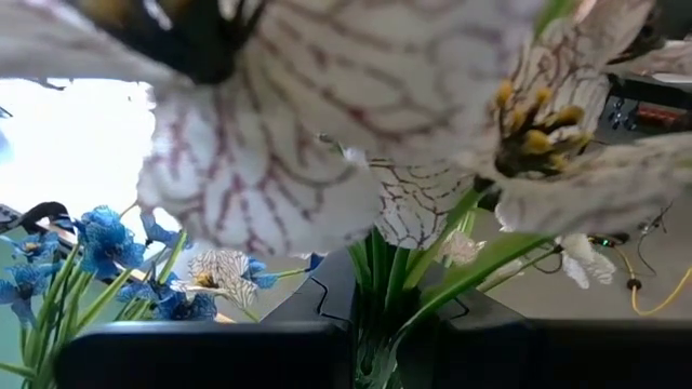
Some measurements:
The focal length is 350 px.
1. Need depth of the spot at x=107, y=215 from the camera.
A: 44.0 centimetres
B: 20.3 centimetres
B
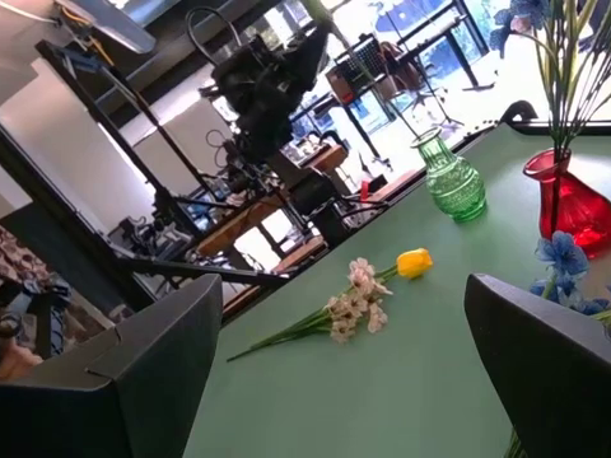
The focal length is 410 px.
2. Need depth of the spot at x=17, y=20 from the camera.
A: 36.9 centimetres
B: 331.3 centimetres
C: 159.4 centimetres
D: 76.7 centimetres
B
